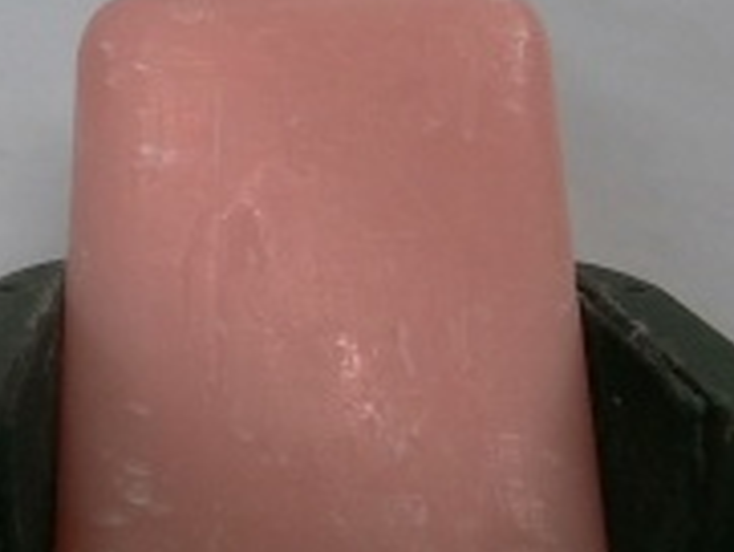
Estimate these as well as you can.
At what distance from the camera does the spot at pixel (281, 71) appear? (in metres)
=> Approximately 0.080 m.
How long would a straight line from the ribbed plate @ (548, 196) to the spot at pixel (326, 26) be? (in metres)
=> This image doesn't seem to have a ribbed plate in it.
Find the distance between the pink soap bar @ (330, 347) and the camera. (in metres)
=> Approximately 0.076 m.
